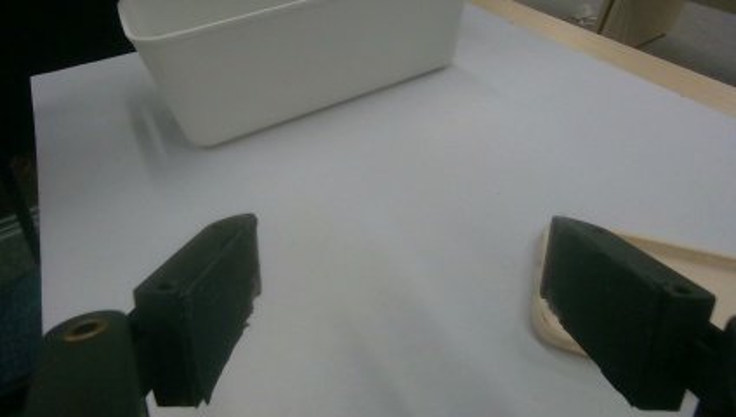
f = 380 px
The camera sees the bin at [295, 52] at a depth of 11 inches.
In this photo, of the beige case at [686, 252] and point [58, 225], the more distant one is point [58, 225].
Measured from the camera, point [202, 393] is 3 inches away.
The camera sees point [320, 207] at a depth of 10 inches.
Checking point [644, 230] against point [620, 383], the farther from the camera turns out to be point [644, 230].
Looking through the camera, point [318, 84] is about 12 inches away.
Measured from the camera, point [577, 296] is 3 inches away.
